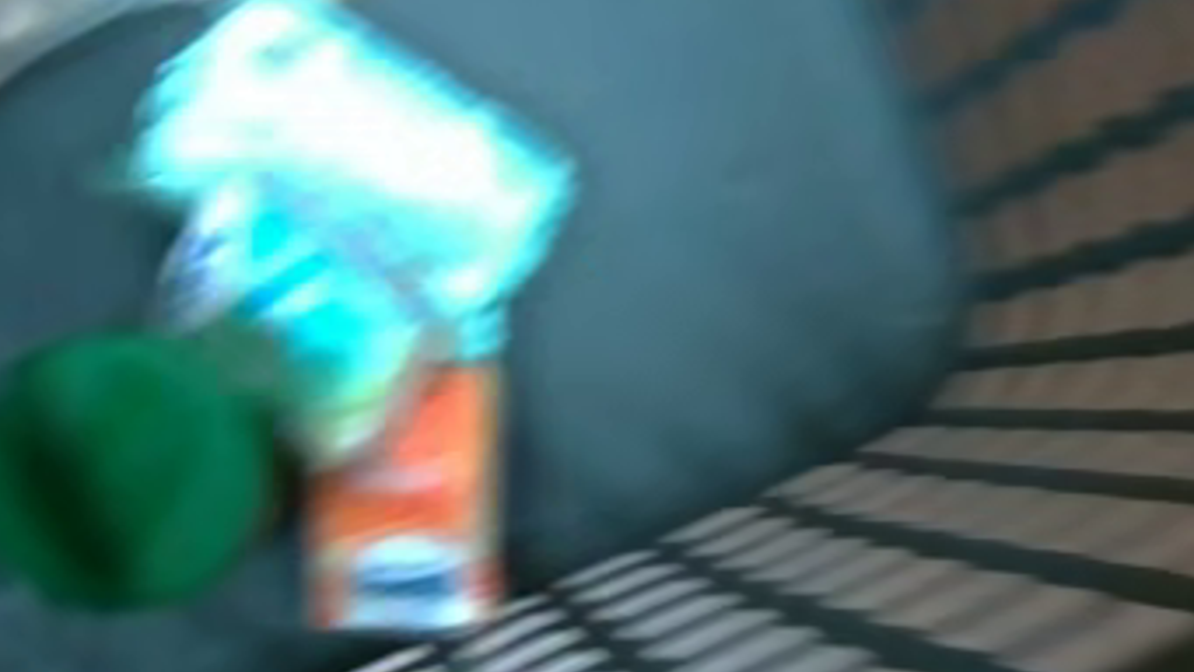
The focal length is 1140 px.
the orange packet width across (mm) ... 54
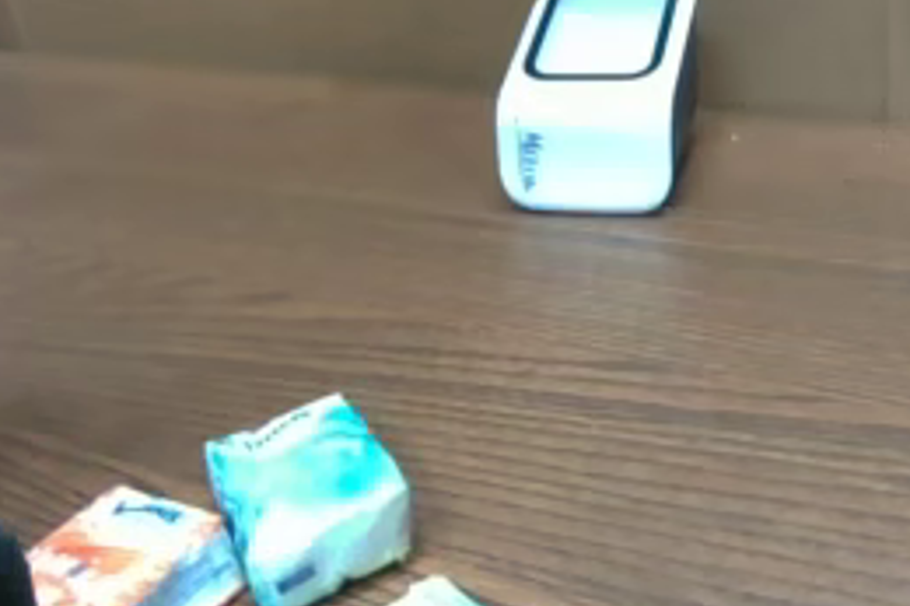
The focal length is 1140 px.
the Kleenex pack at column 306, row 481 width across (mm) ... 53
